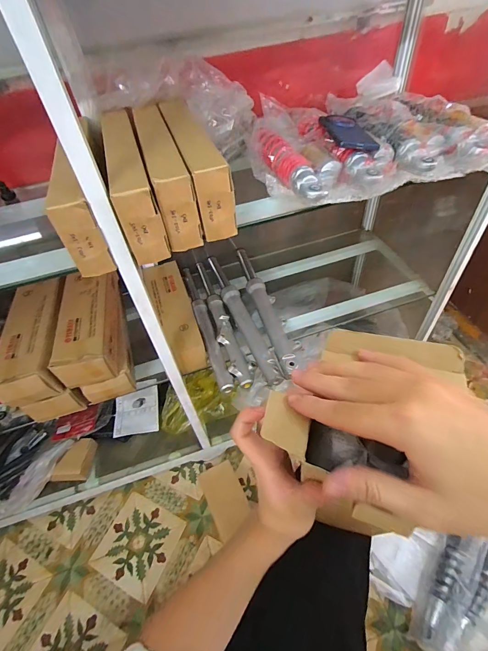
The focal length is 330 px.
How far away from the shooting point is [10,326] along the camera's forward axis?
705 mm

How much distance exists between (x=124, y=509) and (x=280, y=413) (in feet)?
3.373

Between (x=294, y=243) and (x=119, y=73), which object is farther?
(x=294, y=243)

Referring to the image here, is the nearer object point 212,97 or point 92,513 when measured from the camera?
point 212,97

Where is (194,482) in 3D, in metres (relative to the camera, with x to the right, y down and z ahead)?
(-0.161, 0.513, 1.070)

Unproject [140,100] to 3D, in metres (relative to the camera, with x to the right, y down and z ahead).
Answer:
(-0.193, -0.418, 0.608)

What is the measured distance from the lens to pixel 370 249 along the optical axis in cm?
102.5

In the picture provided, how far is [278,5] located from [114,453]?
124.6 cm

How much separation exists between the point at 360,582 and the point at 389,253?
2.701ft

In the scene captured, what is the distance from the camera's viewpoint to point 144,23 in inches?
24.51

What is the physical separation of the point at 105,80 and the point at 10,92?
222 mm

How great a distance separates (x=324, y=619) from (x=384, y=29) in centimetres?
120.4

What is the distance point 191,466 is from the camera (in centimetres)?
108.4

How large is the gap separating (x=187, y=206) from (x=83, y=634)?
1.097 meters

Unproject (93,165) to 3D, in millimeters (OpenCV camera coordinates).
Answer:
(-182, -193, 394)

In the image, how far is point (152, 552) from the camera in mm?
949

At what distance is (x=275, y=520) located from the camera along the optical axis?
0.976ft

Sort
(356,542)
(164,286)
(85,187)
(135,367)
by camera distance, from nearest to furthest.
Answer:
(85,187) → (356,542) → (135,367) → (164,286)

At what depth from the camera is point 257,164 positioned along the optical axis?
65.8 cm

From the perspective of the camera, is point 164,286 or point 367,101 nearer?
point 367,101

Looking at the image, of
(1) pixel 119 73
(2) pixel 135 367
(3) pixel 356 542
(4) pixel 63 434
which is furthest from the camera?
(4) pixel 63 434

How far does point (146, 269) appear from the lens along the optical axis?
0.924 meters

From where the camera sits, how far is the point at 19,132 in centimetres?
70.3
